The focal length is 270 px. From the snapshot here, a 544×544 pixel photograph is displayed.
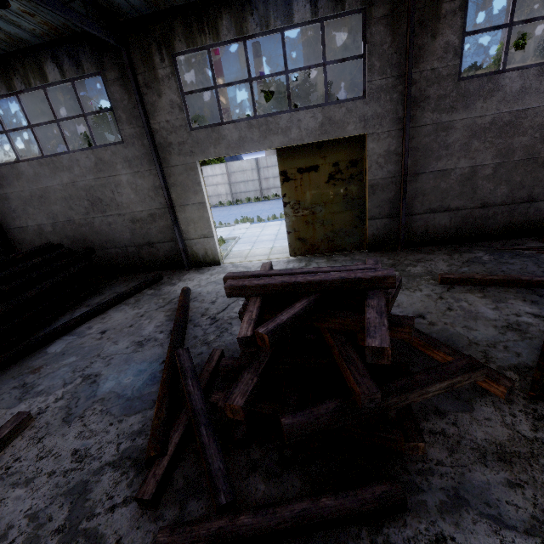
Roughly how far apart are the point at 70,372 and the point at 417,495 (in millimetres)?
6772

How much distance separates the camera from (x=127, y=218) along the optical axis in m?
10.5

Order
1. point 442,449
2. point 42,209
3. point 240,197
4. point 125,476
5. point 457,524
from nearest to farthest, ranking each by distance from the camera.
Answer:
point 457,524, point 442,449, point 125,476, point 42,209, point 240,197

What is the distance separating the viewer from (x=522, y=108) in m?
7.60

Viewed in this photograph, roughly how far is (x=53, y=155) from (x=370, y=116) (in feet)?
36.2

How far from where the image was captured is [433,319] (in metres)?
5.86

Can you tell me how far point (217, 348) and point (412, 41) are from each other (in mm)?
9139

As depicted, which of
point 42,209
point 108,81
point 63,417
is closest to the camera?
point 63,417

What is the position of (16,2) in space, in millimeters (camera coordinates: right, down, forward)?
(-6335, -6693, 6746)

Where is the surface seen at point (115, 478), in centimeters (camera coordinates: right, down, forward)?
(-215, 284, 373)

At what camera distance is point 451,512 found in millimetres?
2881

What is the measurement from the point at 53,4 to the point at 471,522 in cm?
1109

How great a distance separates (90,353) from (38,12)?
29.6 feet

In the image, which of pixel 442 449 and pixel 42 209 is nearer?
pixel 442 449

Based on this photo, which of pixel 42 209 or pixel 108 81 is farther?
pixel 42 209

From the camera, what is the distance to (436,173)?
853 centimetres

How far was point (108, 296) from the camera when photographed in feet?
31.7

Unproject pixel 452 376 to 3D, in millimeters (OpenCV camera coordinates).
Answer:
(2233, 1298, 3363)

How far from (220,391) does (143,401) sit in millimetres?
1713

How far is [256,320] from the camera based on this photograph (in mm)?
3854

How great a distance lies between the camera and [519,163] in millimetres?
8141

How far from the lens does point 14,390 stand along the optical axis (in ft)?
18.8

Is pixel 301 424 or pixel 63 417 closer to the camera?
pixel 301 424
